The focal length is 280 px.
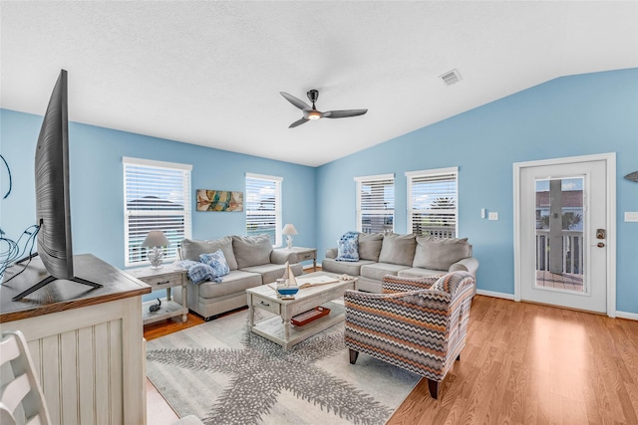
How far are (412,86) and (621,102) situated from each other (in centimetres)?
250

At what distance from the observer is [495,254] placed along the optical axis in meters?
4.23

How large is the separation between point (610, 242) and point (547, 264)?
0.70 metres

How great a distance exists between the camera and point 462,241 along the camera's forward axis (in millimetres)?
4090

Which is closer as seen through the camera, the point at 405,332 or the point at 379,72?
the point at 405,332

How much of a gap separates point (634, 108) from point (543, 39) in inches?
63.6

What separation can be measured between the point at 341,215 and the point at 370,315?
4.02 metres

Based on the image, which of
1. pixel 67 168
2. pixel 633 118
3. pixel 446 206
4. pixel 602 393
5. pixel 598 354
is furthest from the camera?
pixel 446 206

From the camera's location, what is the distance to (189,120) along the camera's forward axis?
3.68m

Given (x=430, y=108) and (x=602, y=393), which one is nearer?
(x=602, y=393)

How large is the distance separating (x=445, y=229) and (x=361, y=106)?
255 cm

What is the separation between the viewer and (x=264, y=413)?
184cm

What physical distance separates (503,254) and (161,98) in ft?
16.5

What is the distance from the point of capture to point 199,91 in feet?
10.0

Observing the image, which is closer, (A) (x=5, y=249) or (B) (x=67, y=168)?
(B) (x=67, y=168)

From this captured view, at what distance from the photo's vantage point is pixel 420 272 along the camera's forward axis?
393cm

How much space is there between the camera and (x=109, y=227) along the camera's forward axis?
143 inches

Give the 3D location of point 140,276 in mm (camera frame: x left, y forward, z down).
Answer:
(1942, 3016, 693)

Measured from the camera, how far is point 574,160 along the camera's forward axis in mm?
3605

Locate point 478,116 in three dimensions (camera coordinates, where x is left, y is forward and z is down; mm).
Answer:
(-2511, 4387, -1511)

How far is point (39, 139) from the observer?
5.41ft

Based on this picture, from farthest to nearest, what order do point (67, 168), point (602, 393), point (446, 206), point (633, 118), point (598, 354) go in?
point (446, 206) > point (633, 118) > point (598, 354) > point (602, 393) > point (67, 168)

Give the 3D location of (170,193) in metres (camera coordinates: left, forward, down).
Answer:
(2.25, 4.22, -0.29)
